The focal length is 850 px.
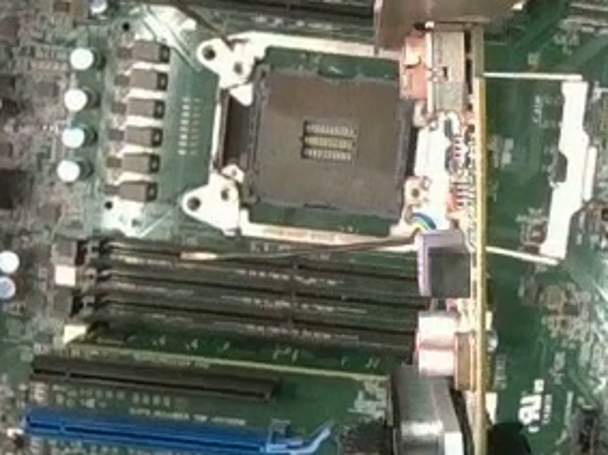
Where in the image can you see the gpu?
(465, 292)

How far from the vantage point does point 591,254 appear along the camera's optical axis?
0.311 meters

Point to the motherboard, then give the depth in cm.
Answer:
[263,292], 32.1 cm

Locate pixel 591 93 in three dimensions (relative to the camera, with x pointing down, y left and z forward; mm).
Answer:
(-50, -108, 305)

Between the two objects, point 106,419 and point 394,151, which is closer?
point 394,151

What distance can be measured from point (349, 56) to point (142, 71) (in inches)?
2.97

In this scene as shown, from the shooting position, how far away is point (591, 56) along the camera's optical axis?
304 mm

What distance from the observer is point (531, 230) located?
1.023 feet

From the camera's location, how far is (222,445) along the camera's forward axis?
32.6 cm

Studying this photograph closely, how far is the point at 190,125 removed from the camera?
12.60 inches

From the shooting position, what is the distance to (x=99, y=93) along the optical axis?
0.323 m

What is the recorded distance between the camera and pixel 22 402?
338 millimetres

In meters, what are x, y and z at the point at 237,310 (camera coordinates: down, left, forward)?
(0.031, 0.024, 0.322)

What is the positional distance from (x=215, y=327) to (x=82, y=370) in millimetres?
52

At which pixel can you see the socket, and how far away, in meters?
(306, 121), 0.315 meters

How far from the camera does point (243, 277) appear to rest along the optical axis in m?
0.322

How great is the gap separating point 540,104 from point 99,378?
19.4 cm
